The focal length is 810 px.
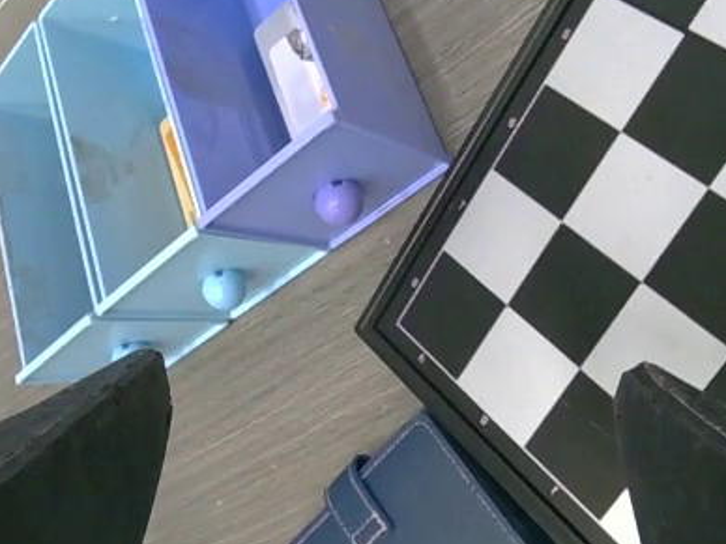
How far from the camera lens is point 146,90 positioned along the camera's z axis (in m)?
0.436

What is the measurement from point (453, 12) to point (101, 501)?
27.1 centimetres

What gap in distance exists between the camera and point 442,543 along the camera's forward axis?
296 mm

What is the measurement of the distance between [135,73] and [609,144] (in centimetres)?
27.2

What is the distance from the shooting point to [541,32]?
0.936 feet

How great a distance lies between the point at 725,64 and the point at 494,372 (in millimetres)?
126

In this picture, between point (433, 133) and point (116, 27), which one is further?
point (116, 27)

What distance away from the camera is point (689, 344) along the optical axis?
242 millimetres

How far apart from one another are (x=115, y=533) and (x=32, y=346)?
1.015 feet

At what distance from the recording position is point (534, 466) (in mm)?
274

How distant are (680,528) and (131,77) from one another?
0.386 meters

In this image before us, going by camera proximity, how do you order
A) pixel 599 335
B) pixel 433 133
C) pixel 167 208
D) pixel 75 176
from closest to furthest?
pixel 599 335 → pixel 433 133 → pixel 75 176 → pixel 167 208

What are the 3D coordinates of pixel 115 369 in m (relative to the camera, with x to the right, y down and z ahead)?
(-0.041, 0.016, 0.137)

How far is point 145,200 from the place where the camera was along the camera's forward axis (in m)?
0.404

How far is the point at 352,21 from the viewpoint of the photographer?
32.7cm

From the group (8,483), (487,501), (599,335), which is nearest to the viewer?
(8,483)

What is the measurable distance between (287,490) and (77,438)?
0.279 m

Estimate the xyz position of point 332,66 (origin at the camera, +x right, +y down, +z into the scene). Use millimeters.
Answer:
(-11, -73, 291)

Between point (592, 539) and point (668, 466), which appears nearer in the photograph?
point (668, 466)

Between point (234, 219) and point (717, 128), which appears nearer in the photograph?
point (717, 128)

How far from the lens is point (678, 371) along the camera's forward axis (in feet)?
0.799

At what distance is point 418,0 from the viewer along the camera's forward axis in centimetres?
35.1

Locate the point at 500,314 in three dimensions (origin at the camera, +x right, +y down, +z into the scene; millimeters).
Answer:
(49, 15, 287)
